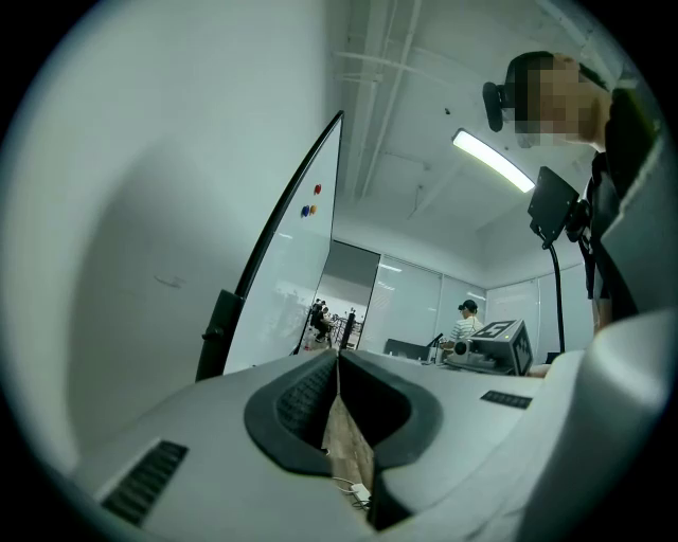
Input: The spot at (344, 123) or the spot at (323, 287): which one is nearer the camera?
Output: the spot at (344, 123)
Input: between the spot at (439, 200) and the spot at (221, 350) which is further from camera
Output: the spot at (439, 200)
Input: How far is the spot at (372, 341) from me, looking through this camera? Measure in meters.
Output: 2.24 m
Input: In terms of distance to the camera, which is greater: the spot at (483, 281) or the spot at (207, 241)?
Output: the spot at (483, 281)
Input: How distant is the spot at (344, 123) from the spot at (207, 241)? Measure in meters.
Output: 2.21 m
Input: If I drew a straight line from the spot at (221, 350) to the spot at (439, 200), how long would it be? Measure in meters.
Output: 3.30 m
